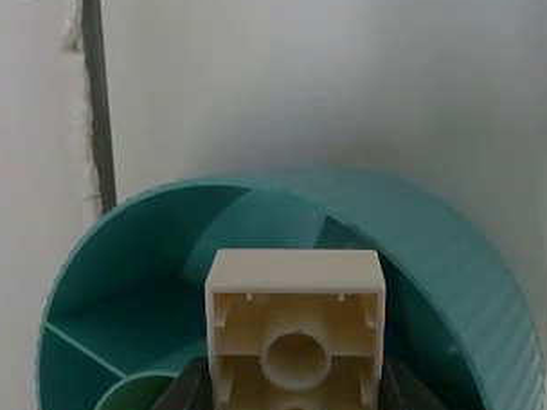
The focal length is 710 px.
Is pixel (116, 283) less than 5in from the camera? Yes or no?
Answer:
No.
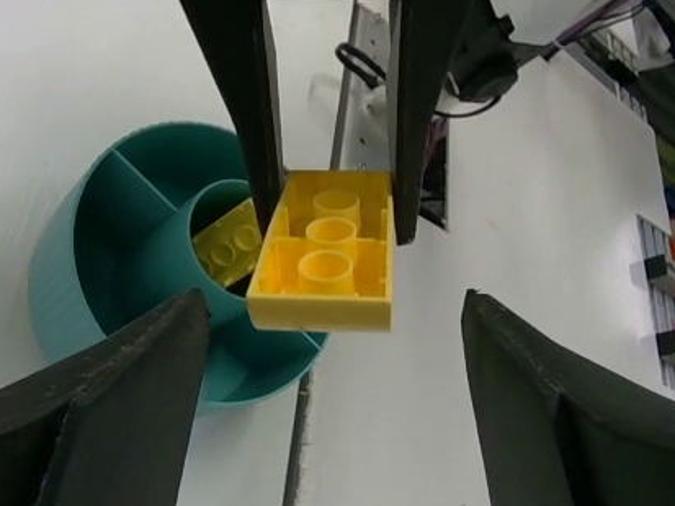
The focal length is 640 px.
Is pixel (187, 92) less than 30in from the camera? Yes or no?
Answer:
Yes.
